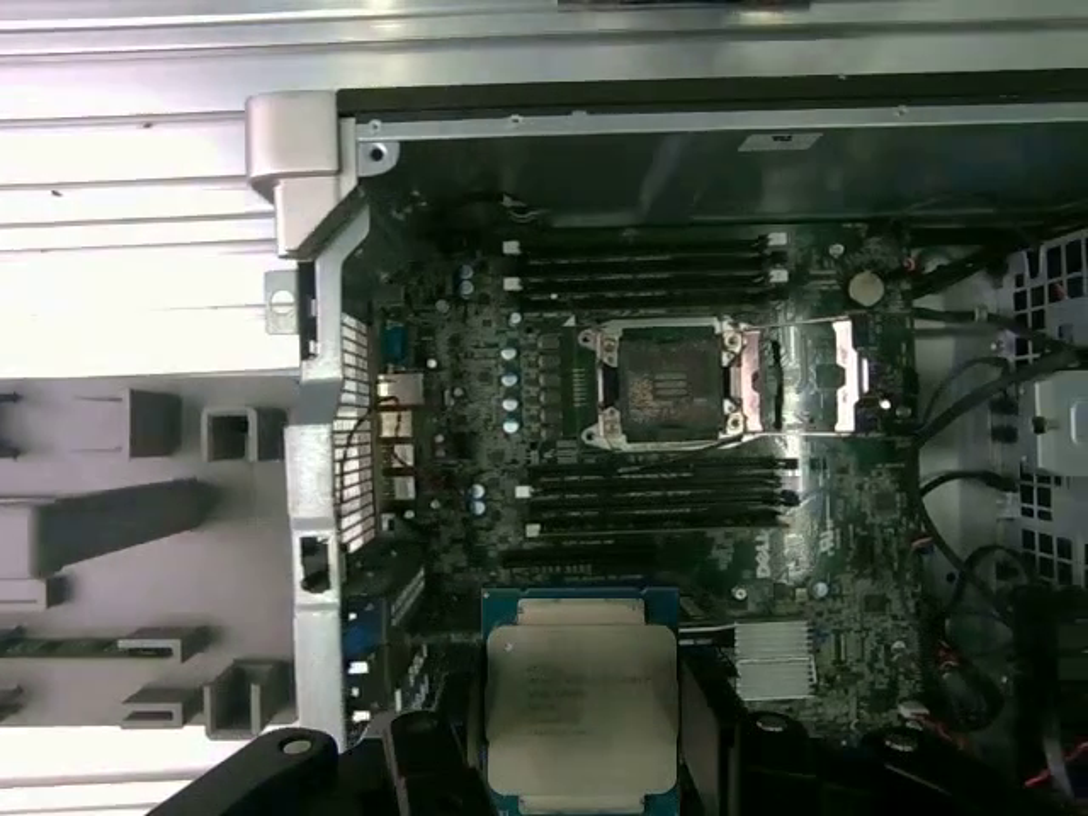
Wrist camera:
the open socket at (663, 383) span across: 8.0 centimetres
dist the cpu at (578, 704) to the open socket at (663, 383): 25.9 centimetres
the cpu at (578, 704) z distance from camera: 14.5 centimetres
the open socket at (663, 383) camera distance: 38.3 centimetres
